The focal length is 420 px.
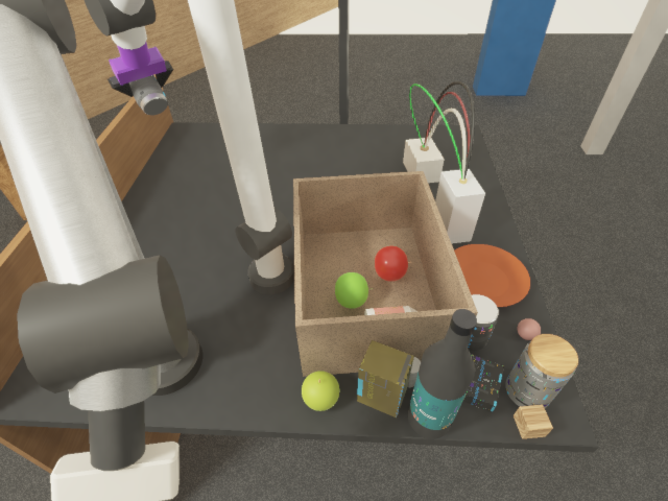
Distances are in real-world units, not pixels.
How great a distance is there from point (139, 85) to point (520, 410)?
0.98 m

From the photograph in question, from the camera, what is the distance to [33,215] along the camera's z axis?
383 mm

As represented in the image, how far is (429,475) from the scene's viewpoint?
150.3cm

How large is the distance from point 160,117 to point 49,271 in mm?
1163

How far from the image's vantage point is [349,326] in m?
0.68

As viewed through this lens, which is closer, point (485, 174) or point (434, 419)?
point (434, 419)

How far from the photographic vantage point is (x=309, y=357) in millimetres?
745

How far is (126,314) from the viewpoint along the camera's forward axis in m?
0.35

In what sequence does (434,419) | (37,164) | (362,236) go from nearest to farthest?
1. (37,164)
2. (434,419)
3. (362,236)

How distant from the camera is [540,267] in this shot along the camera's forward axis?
7.165 ft

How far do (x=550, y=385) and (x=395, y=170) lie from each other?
764mm

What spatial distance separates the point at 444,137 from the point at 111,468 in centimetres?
128.2

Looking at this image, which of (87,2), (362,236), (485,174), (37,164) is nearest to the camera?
(37,164)

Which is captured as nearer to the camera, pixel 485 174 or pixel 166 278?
pixel 166 278

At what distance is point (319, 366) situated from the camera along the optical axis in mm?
772

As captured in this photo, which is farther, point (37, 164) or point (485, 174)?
point (485, 174)

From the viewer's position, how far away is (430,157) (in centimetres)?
116.0

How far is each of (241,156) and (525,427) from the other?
0.66 m

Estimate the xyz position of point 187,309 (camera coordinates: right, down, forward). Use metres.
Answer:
(-0.321, 0.129, 0.909)

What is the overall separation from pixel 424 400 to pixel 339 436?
0.18 meters

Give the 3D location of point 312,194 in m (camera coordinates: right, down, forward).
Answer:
(-0.050, -0.131, 0.973)

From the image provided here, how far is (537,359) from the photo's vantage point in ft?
2.16

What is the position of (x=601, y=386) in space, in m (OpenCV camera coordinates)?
(1.109, 0.564, 1.724)
